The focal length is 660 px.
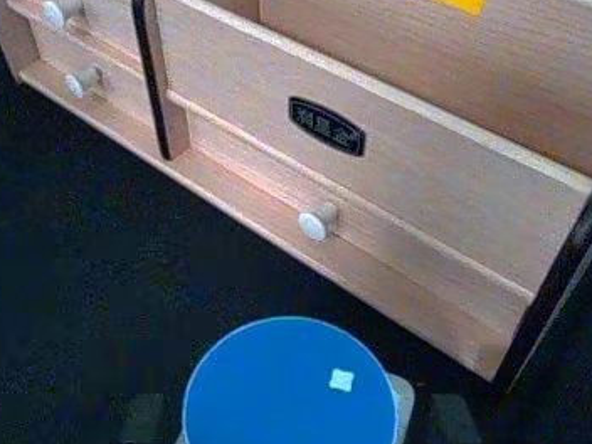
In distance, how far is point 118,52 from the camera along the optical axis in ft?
0.91

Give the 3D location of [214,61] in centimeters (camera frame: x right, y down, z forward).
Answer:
(-2.9, -5.7, 23.1)

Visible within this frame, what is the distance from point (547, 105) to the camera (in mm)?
223

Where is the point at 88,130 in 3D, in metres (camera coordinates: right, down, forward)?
(-0.100, -0.044, 0.312)

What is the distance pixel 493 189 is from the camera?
0.605 feet

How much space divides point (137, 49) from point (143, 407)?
160 mm

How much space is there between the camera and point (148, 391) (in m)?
0.23

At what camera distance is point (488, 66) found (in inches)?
8.97

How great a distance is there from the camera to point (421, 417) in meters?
0.22

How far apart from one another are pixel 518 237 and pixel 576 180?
2.8 cm

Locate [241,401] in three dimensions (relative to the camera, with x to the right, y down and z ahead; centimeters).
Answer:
(-1.4, 4.5, 16.7)

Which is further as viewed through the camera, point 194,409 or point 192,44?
point 192,44

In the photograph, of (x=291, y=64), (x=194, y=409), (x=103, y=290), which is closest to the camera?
(x=194, y=409)

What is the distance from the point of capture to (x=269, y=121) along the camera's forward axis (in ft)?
0.76

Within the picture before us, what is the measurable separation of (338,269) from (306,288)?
15mm

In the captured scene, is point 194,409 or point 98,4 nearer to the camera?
point 194,409

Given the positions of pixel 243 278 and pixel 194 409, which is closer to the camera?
pixel 194 409

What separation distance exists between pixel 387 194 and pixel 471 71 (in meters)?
0.06

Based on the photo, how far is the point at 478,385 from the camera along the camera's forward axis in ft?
0.76

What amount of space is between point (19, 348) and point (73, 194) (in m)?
0.07

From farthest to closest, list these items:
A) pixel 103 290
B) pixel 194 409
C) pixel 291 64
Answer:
1. pixel 103 290
2. pixel 291 64
3. pixel 194 409

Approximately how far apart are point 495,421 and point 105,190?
181 mm

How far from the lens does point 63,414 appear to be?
224 millimetres
